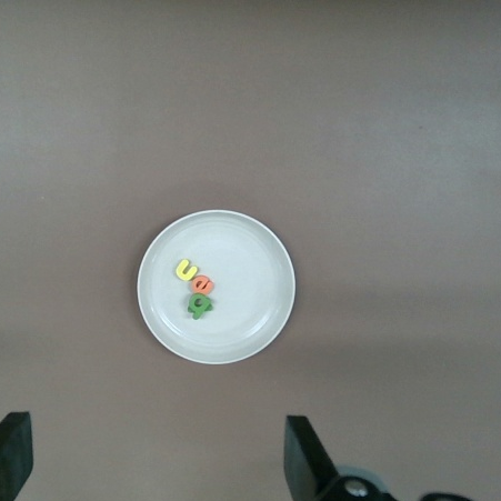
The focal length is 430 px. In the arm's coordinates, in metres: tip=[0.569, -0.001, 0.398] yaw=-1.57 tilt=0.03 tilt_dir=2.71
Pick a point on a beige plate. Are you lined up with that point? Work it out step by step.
Beige plate: at (253, 290)
Going straight down, the gripper lands at: (183, 270)
Offset right in the picture ≈ 0.091 m
Offset up in the picture ≈ -0.028 m
Picture right, in the arm's axes = (cos(yaw), sin(yaw)) = (cos(-1.57), sin(-1.57)) = (0.001, -1.000)
Picture up, in the arm's axes = (-sin(yaw), cos(yaw)) = (1.000, 0.001)
Move = offset right × picture right + offset up × picture up = 0.091 × (0.001, -1.000) + (-0.028) × (1.000, 0.001) = (-0.028, -0.091) m
Target = tip + move = (0.569, -0.001) + (-0.028, -0.091) = (0.541, -0.092) m
Length of the move = √((-0.028)² + (-0.091)²) = 0.095 m
Lined up (within 0.02 m)? 0.095 ≥ 0.02, so no
